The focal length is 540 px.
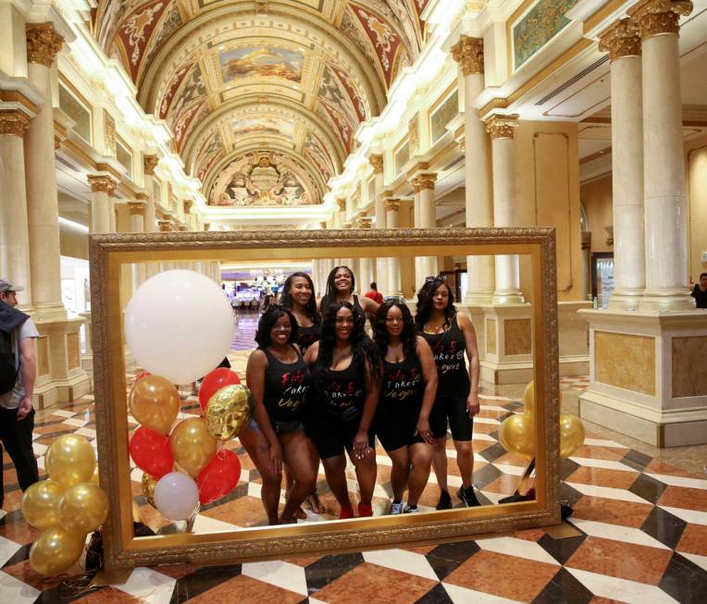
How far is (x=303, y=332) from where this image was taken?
10.9 ft

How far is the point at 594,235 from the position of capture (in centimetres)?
1605

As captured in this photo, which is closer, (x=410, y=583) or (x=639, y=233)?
(x=410, y=583)

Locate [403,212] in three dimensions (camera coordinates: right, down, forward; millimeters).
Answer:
(1464, -2606, 15594)

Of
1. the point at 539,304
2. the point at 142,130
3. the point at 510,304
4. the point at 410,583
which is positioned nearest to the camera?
the point at 410,583

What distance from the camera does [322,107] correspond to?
23.2m

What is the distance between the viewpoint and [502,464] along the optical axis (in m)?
4.28

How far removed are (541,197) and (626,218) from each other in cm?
316

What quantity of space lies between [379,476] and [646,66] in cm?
442

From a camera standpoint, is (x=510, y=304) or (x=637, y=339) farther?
(x=510, y=304)

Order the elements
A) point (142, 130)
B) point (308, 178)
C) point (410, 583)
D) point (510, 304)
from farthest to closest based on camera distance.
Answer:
point (308, 178)
point (142, 130)
point (510, 304)
point (410, 583)

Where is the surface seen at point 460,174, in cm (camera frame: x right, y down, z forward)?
(240, -287, 1209)

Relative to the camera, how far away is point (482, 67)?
8.38 m

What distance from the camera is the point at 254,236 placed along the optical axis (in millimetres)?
2893

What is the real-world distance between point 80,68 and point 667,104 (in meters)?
9.88

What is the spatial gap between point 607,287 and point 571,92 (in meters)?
10.4

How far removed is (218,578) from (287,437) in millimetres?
791

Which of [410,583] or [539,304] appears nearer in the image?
[410,583]

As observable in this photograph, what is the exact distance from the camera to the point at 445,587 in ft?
8.59

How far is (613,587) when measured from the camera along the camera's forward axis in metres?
2.56

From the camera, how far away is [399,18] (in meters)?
12.4

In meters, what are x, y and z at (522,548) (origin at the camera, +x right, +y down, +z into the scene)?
(0.94, 1.37, 2.98)

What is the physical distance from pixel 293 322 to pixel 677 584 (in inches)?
90.6
